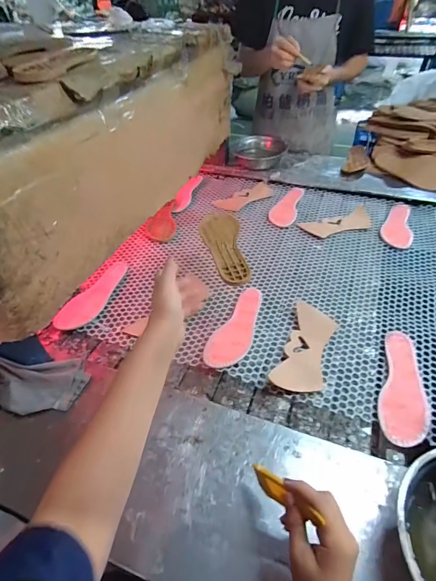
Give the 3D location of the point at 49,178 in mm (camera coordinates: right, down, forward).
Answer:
(-254, -169, 516)

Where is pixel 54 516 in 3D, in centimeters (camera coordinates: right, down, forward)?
(-15.6, 21.6, 32.6)

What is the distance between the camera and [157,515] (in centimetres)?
44.1

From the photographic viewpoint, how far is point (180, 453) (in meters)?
0.50

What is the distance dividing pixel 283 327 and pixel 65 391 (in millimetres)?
425

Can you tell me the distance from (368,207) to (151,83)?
2.320 feet

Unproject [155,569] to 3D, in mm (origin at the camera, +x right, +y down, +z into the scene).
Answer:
(-73, 325, 398)

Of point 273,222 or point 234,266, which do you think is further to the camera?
point 273,222

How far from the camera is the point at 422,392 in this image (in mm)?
594

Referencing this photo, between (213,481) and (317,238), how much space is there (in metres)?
0.67

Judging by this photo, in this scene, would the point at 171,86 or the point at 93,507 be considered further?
the point at 171,86

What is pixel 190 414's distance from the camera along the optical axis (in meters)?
0.55

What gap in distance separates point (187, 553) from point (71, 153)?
0.59 metres

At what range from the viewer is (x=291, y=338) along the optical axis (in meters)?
0.67

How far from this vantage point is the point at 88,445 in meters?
0.36

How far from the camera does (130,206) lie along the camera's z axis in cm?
71.4

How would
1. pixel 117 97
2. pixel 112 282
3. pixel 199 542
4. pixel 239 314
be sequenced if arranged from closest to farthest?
pixel 199 542, pixel 117 97, pixel 239 314, pixel 112 282

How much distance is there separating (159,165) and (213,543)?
2.354 ft

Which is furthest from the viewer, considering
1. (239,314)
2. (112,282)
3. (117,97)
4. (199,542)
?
(112,282)

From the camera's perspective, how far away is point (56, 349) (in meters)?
0.68

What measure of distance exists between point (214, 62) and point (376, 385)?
0.88 meters

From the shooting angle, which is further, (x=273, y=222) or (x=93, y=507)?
(x=273, y=222)

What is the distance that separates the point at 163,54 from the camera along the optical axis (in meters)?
0.71
